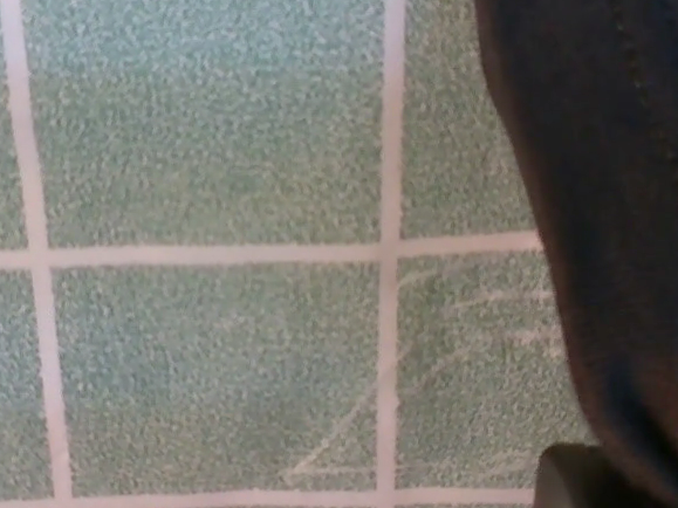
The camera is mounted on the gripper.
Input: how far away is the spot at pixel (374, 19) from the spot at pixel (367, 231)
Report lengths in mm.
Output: 29 millimeters.
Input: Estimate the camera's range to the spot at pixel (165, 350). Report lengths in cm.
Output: 15 centimeters.
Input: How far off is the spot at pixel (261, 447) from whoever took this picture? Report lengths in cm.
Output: 16 centimeters.
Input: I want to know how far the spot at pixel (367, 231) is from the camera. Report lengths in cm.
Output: 15 centimeters.
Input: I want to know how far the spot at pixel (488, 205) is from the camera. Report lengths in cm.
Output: 15 centimeters.
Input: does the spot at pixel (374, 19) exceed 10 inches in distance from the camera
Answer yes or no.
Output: No.
